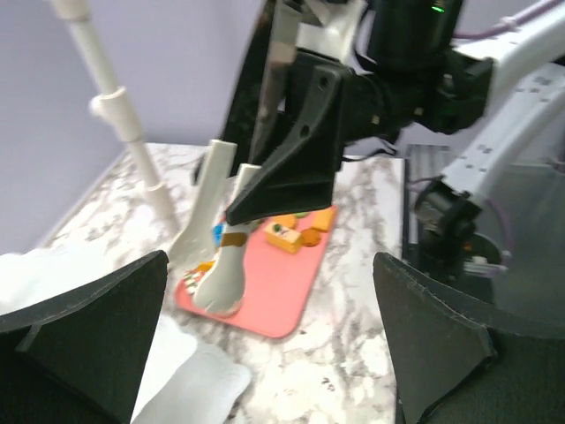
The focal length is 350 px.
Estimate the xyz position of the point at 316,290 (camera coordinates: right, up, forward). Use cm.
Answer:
(5.2, -12.4, 58.0)

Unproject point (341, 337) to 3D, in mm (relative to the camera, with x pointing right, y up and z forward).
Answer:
(84, -183, 519)

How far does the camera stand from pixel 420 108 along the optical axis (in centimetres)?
31.7

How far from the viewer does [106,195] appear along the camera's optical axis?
81.2cm

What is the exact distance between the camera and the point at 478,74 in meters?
0.308

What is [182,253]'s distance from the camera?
30.0 cm

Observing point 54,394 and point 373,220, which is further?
point 373,220

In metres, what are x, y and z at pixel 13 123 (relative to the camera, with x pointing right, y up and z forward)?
(-0.519, 0.178, 0.654)

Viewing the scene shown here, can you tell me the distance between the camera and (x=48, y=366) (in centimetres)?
7.4

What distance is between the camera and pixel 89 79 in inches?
31.93

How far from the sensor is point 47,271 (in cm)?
33.1

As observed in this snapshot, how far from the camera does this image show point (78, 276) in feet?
1.059

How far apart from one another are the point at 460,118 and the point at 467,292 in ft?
1.103

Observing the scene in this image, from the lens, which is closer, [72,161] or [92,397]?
[92,397]

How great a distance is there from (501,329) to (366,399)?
452 mm

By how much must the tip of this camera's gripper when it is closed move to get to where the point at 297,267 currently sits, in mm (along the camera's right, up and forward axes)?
(29, -71, 463)

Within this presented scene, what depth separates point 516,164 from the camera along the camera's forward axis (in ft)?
2.424

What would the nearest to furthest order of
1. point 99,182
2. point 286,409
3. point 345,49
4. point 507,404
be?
1. point 507,404
2. point 345,49
3. point 286,409
4. point 99,182

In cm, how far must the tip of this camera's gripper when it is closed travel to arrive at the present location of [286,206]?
11.2

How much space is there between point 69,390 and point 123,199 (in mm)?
788

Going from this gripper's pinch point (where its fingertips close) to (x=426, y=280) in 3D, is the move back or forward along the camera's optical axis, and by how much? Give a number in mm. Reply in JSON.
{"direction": "back", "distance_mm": 41}

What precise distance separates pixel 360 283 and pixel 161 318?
0.325 metres

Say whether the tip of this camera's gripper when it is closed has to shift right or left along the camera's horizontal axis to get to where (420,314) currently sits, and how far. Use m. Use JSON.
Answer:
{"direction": "right", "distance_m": 0.046}

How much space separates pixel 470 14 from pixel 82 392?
75.4 cm

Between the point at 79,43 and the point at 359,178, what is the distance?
1.832 ft

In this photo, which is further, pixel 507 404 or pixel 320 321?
pixel 320 321

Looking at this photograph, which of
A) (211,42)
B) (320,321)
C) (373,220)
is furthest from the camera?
(211,42)
